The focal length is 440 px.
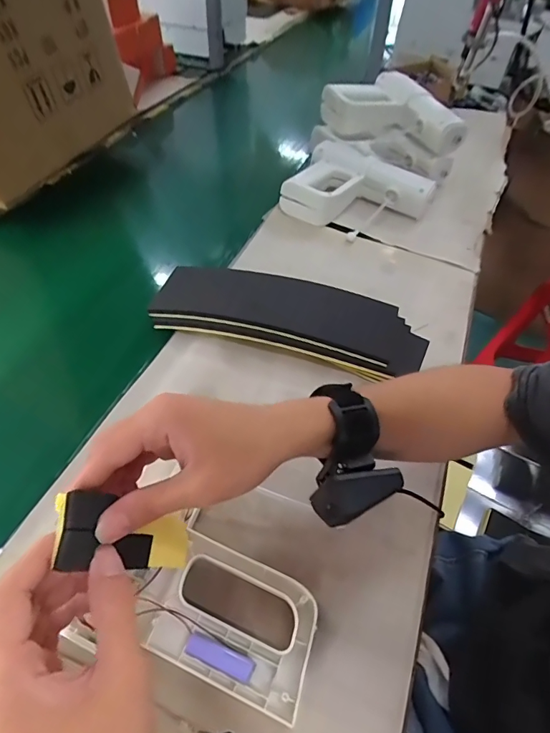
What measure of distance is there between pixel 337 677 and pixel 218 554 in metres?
0.125

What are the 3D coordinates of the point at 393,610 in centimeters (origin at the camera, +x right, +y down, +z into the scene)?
(9.8, 20.2, 36.1)

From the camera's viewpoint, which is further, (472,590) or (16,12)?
(16,12)

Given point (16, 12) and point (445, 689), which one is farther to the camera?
point (16, 12)

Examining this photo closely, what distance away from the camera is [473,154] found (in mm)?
795

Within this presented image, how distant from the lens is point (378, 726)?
31.2cm

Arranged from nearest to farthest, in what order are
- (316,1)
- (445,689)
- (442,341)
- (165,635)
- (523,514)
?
1. (165,635)
2. (445,689)
3. (442,341)
4. (523,514)
5. (316,1)

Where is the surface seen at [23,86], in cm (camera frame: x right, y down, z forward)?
(-36.2, -40.4, 62.9)

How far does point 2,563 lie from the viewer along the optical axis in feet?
1.199

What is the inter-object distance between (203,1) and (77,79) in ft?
1.913

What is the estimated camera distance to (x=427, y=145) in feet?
2.508

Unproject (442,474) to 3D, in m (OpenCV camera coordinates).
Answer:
(0.163, 0.106, 0.425)

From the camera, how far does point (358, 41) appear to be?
6.275ft

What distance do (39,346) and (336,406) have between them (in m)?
0.892

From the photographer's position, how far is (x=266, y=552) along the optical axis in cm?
39.0

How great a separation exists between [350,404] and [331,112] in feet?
2.266

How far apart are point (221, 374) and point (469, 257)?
0.435 meters

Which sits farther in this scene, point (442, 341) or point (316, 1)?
point (316, 1)

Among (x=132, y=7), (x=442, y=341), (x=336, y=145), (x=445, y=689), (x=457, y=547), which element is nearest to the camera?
(x=445, y=689)

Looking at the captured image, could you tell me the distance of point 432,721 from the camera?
38.1 cm

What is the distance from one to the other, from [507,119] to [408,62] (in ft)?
0.905

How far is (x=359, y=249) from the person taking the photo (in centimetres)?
69.0

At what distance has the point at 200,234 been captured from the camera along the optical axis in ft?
6.293
